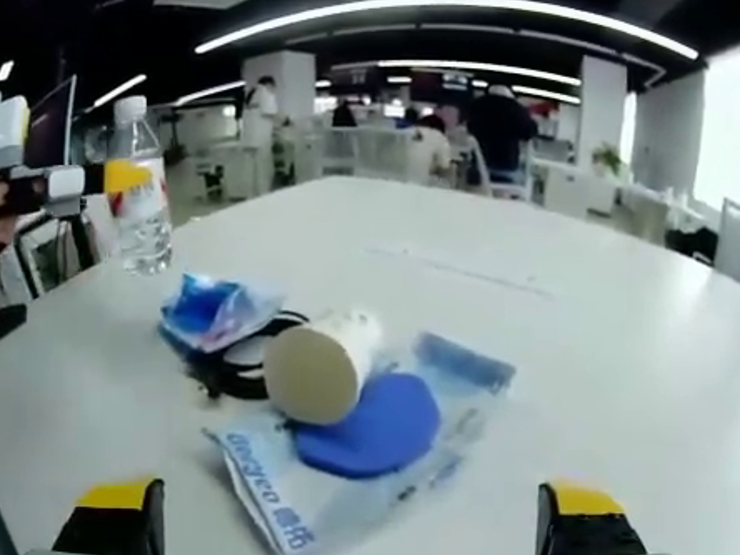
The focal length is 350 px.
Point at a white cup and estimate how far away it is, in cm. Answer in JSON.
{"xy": [324, 364], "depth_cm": 21.3}
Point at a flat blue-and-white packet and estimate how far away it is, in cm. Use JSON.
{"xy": [287, 500], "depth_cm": 19.1}
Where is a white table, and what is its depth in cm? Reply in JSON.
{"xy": [587, 359], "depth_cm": 30.4}
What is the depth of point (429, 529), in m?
0.182
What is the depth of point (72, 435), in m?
0.230
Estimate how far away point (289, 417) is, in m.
0.246
